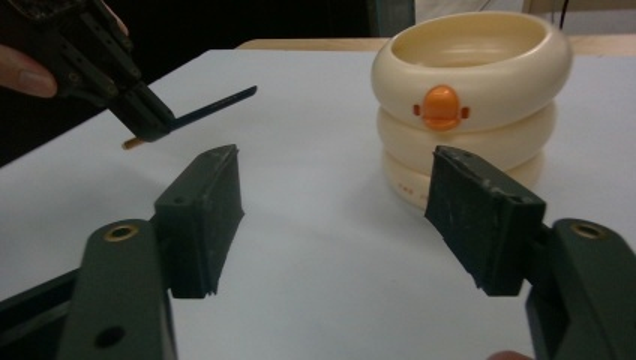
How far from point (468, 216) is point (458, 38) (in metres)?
0.168

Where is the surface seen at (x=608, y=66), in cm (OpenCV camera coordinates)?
(26.7, -10.4, 29.6)

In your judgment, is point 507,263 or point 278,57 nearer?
point 507,263

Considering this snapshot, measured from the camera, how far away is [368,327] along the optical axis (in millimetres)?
172

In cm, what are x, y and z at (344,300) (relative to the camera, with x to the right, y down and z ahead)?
(1.6, 6.9, 18.6)

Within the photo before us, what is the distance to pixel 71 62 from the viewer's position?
0.199m

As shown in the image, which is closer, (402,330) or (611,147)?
(402,330)

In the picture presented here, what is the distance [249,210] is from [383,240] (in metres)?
0.111

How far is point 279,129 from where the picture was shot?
13.72 inches

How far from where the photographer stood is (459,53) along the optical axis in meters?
0.214

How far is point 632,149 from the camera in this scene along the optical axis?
21.9cm

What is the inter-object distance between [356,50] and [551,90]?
393mm

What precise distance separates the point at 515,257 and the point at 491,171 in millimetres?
24

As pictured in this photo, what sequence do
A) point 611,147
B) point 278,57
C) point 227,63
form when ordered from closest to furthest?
point 611,147, point 278,57, point 227,63

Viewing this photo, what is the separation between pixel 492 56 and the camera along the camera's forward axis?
8.01 inches

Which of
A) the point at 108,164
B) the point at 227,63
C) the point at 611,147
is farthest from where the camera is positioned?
the point at 227,63

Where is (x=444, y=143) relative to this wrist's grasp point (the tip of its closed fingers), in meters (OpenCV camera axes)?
(0.060, -0.028, 0.062)

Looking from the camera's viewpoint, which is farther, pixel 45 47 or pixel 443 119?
pixel 45 47

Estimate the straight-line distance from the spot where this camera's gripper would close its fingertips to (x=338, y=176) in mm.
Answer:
157

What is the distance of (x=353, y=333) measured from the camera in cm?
17.1

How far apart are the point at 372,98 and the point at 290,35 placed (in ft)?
4.251

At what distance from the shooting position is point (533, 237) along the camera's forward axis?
78mm

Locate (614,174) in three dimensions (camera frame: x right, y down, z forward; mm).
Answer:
(191, -4, 207)

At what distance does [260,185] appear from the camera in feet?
0.936

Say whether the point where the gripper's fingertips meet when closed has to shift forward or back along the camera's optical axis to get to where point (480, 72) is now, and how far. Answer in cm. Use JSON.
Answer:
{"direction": "forward", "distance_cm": 3.6}

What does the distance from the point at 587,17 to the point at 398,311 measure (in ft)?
6.089

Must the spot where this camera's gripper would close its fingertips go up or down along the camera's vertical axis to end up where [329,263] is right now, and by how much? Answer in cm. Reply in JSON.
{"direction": "down", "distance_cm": 4.4}
